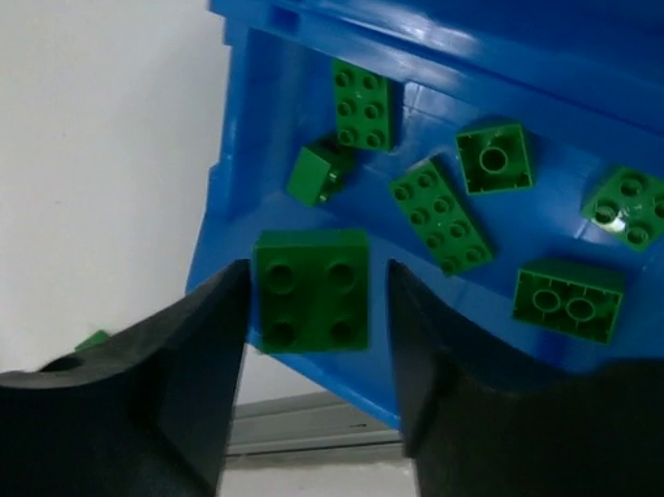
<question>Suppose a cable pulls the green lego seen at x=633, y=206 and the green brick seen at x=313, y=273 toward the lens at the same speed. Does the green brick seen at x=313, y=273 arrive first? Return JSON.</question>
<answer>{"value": "yes"}</answer>
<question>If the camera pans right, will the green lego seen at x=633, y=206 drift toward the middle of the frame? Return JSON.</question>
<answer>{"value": "yes"}</answer>
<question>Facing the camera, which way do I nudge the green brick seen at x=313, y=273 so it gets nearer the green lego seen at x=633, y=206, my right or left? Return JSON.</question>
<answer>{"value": "left"}</answer>
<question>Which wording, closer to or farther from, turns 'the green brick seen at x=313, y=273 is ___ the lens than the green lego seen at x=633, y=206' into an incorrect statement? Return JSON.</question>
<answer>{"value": "farther from"}</answer>
